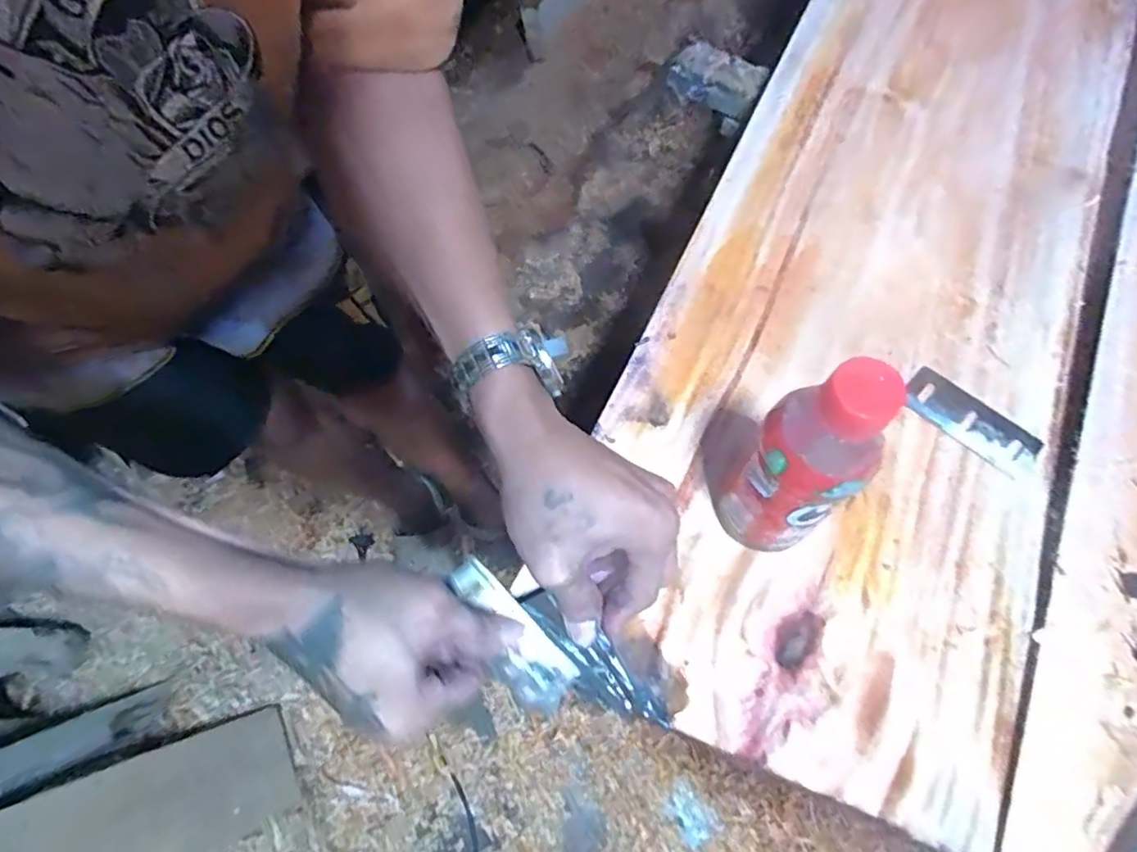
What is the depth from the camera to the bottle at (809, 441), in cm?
32.1
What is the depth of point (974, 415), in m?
0.41
